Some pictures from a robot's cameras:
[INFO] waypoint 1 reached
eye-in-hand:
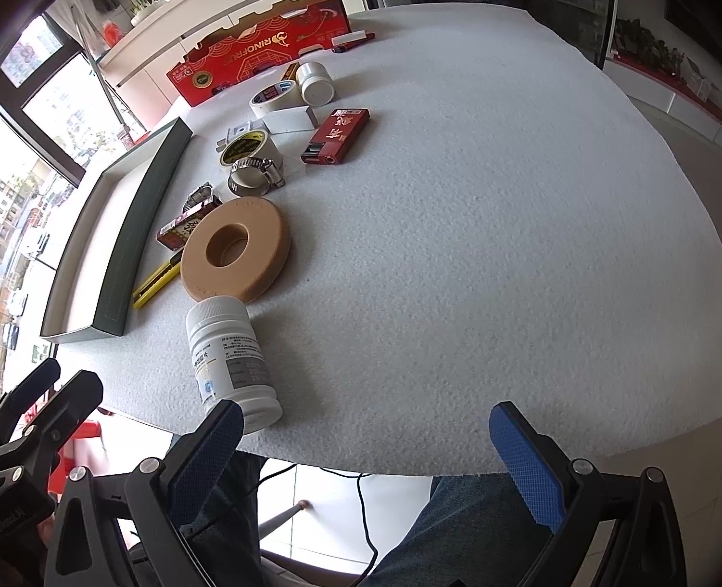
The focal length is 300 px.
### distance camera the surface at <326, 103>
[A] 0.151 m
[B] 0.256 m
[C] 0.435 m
[B] 0.256 m

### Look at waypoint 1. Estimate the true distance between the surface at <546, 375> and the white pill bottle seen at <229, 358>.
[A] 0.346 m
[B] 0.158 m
[B] 0.158 m

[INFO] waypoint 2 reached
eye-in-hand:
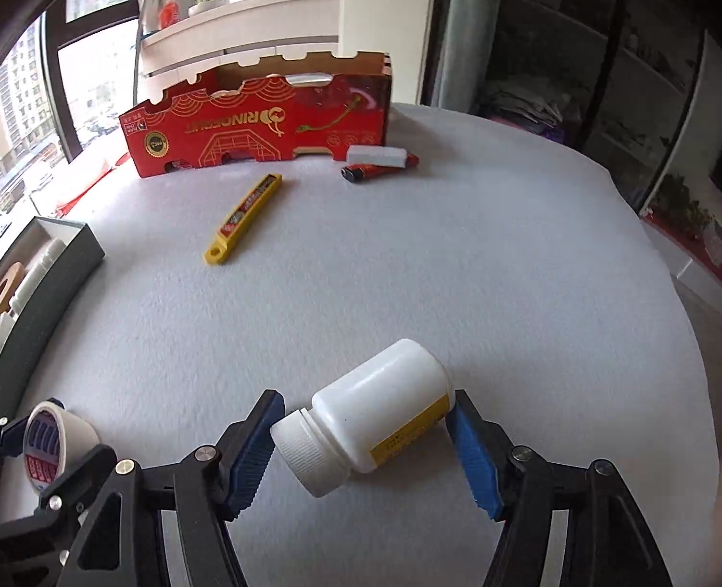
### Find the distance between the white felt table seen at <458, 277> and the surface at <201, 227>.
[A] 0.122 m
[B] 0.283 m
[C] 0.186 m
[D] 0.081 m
[C] 0.186 m

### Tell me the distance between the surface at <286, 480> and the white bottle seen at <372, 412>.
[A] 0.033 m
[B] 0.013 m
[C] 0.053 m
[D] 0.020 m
[C] 0.053 m

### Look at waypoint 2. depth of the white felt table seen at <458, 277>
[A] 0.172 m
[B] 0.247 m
[A] 0.172 m

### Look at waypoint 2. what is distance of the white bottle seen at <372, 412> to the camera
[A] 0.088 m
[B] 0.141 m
[A] 0.088 m

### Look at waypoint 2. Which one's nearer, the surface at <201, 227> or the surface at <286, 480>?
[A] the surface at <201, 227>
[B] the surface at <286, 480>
[B] the surface at <286, 480>

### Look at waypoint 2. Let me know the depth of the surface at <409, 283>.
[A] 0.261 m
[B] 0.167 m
[B] 0.167 m

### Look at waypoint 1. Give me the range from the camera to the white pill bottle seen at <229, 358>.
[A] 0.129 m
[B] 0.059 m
[A] 0.129 m

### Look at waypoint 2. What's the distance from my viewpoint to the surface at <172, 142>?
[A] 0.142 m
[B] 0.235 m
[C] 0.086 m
[B] 0.235 m

